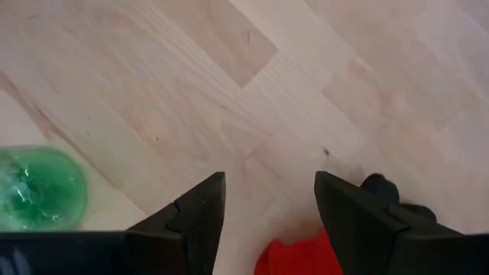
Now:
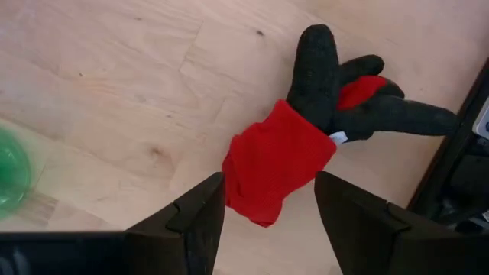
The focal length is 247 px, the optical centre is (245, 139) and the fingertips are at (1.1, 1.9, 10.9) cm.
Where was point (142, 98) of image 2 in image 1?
[202, 175]
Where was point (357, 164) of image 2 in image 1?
out of view
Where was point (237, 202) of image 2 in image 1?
out of view
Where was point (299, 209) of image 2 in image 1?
out of view
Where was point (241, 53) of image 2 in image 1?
[304, 164]
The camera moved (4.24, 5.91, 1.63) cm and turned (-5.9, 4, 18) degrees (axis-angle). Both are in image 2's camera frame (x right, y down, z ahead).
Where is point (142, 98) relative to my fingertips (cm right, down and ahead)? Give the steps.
In image 1: (202, 175)
Lens distortion: small
With the camera's turn undone = (202, 175) rotated by (5.9, -4, -18) degrees = (194, 164)
Disparity in y = 164 - 98 = 66 px
Pixels from centre = 164 - 139 = 25 px
Depth = (focal length * move down - pixels from centre * move ahead) / disparity = (247 * 5.91 - 25 * 1.63) / 66 = (1459.77 - 40.75) / 66 = 1419.02 / 66 = 21.5 cm
Right of the camera = (x - centre x) * depth / focal length = (142 - 245) * 21.5 / 247 = -9.0 cm
Down from the camera = (y - centre y) * depth / focal length = (98 - 139) * 21.5 / 247 = -3.6 cm
From the fingertips = (right, down, depth) - fingertips = (-9.0, -3.6, 21.5) - (1.1, 1.9, 10.9) = (-10.1, -5.5, 10.6) cm
Is that point where the fingertips would close? no
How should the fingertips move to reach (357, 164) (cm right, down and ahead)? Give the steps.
In image 1: out of view, so can't triangulate
Depth by eye ≈ 23.2 cm
Right of the camera = (x - centre x) * depth / focal length = (357 - 245) * 23.2 / 247 = 10.5 cm
Down from the camera = (y - centre y) * depth / focal length = (164 - 139) * 23.2 / 247 = 2.3 cm
From the fingertips = (right, down, depth) - fingertips = (10.5, 2.3, 23.2) - (1.1, 1.9, 10.9) = (9.4, 0.4, 12.3) cm
Is that point where the fingertips would close? no
